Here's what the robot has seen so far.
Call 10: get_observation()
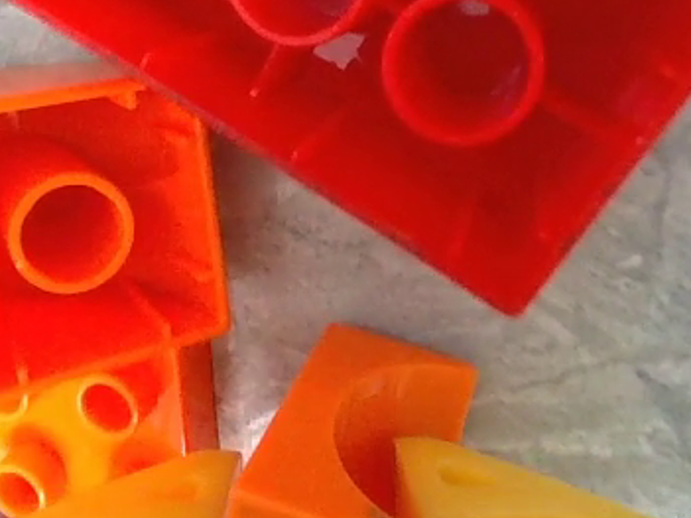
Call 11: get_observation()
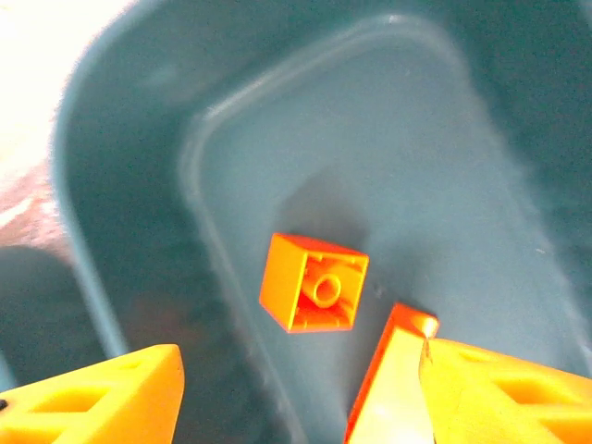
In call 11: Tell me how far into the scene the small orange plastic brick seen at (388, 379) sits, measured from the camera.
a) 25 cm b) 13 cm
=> b)
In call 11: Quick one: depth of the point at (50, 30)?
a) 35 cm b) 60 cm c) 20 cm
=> c)
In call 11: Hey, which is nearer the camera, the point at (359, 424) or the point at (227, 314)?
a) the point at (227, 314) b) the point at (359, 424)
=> b)
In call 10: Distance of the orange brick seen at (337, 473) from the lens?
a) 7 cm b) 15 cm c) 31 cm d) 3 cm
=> a)
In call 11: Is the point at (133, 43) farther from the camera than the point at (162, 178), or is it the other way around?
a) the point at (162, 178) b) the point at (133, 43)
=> a)
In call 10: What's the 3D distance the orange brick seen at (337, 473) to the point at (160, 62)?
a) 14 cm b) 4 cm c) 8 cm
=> b)
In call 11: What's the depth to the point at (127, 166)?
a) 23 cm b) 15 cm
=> b)
